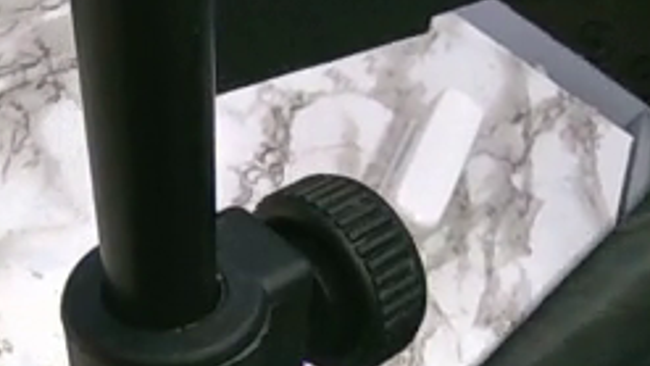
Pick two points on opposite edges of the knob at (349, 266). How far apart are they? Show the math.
Physical size ≈ 2.1 cm
Endpoints: (317, 177), (384, 363)
Size in the image = sqrt((384 - 317)^2 + (363 - 177)^2) = 198 px
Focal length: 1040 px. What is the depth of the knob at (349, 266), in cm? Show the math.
Distance = focal length * physical size / size in the image = 1040 * 2.1 / 198 = 11.0 cm
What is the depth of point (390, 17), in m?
0.149
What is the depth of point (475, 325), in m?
0.533
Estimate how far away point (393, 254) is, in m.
0.107
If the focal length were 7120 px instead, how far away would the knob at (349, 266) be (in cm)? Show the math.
Distance = focal length * physical size / size in the image = 7120 * 2.1 / 198 = 75.5 cm
